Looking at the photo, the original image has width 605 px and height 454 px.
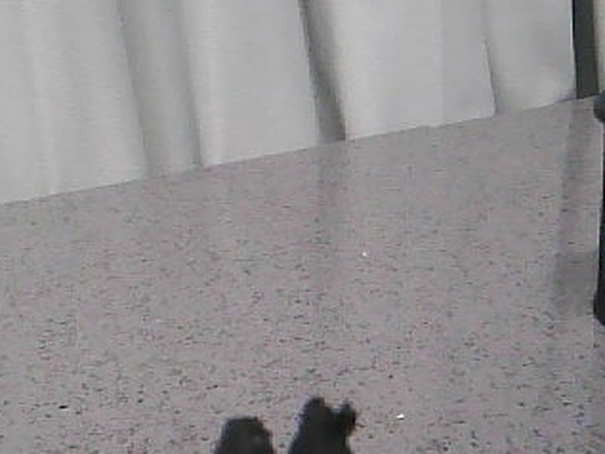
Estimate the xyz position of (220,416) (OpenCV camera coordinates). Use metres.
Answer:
(-0.033, 0.075, 0.372)

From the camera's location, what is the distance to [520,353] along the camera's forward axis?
1.324 feet

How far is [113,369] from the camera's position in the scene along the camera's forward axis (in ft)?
1.348

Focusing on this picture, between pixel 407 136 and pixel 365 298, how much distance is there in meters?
0.264

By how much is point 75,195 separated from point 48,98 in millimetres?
68

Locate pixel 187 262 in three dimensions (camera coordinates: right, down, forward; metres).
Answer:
(-0.063, 0.019, 0.514)

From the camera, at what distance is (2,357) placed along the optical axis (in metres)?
0.427

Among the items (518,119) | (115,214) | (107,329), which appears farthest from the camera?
(518,119)

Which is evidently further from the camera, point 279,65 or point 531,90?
point 531,90

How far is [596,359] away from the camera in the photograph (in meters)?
0.397

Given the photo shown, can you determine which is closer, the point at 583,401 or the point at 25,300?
the point at 583,401

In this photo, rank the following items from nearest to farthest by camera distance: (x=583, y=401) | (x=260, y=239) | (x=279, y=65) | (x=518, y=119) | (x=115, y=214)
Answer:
(x=583, y=401) < (x=260, y=239) < (x=115, y=214) < (x=279, y=65) < (x=518, y=119)

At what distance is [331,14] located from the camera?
67.7 centimetres

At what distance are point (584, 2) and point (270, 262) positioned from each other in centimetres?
41.7

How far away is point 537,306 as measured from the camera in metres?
0.444

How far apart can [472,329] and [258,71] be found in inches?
11.72

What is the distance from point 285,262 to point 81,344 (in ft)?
0.405

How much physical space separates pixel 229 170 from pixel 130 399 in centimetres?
28.6

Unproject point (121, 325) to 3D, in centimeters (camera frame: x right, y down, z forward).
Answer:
(-8.7, 4.7, 45.0)

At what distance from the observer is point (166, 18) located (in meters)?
0.635

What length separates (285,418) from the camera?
0.369 meters

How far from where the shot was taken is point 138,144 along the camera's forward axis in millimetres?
644
